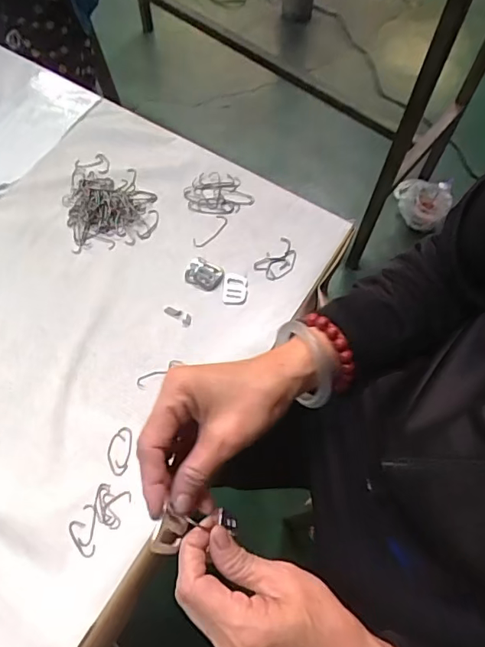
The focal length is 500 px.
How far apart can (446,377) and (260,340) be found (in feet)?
0.686

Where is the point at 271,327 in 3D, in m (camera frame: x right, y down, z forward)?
(0.031, 0.004, 0.517)

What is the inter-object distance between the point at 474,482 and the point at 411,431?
0.057 m

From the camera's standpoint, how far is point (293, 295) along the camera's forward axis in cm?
53.6

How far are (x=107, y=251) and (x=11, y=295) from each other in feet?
0.364

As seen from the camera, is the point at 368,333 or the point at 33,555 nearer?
the point at 368,333

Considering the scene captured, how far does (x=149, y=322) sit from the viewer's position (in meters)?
0.517

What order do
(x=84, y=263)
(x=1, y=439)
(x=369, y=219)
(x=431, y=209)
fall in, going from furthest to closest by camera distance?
1. (x=431, y=209)
2. (x=369, y=219)
3. (x=84, y=263)
4. (x=1, y=439)

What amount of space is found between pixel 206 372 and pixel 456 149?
211.2cm

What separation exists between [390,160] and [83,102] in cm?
75.4

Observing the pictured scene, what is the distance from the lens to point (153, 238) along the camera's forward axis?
0.559 metres

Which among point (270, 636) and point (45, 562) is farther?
point (45, 562)

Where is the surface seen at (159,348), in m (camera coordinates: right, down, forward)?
(-0.084, 0.025, 0.504)

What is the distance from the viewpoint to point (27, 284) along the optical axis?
21.24 inches

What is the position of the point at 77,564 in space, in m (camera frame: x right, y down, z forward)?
(-0.141, 0.206, 0.426)

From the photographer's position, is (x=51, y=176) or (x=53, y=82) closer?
(x=51, y=176)

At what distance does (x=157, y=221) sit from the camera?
569mm

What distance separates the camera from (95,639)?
0.405 m

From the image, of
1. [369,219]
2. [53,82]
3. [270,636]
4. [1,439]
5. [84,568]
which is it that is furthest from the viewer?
[369,219]

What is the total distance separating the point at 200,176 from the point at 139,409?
0.283 metres

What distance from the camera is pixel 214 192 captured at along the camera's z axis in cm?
58.6

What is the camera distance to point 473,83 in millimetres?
1378

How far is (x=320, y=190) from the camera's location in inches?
61.78
